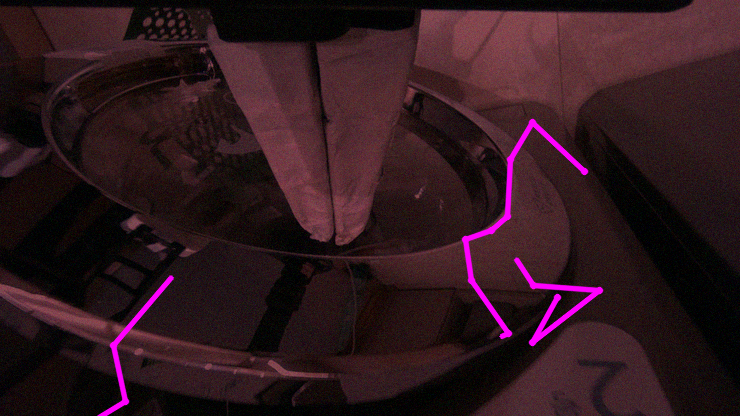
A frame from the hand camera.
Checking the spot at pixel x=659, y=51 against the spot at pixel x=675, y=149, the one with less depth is the spot at pixel x=675, y=149.
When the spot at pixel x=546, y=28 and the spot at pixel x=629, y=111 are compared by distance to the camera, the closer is the spot at pixel x=629, y=111.
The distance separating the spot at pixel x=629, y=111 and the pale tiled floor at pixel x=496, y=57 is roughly 330 millimetres.
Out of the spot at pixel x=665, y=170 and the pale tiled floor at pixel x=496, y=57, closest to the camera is the spot at pixel x=665, y=170.
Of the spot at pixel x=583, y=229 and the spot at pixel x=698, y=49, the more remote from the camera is the spot at pixel x=698, y=49.
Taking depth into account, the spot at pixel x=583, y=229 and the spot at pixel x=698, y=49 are 656 millimetres apart.
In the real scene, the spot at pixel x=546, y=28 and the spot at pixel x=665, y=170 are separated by 494 millimetres, point to point.
